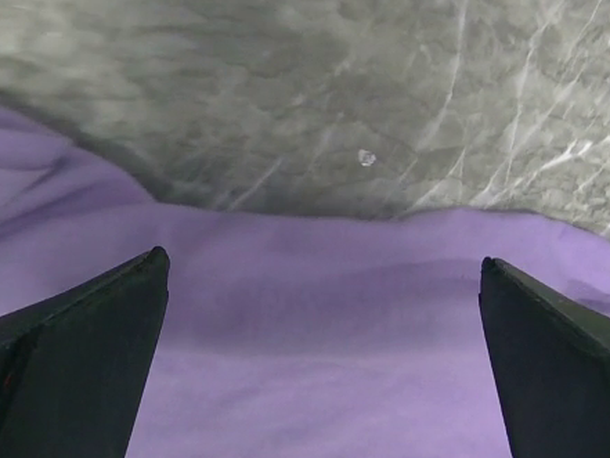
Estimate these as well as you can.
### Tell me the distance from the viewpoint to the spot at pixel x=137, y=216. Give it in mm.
Its depth is about 189 mm.

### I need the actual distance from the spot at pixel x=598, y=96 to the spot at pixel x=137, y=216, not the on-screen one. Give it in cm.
Around 19.5 cm.

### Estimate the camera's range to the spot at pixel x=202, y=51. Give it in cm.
About 17.8 cm.

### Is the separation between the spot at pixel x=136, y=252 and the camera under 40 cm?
yep

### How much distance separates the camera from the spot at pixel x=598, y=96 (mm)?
It's roughly 224 mm from the lens.

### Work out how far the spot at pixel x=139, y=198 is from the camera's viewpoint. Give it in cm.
The spot at pixel x=139, y=198 sits about 19.0 cm away.

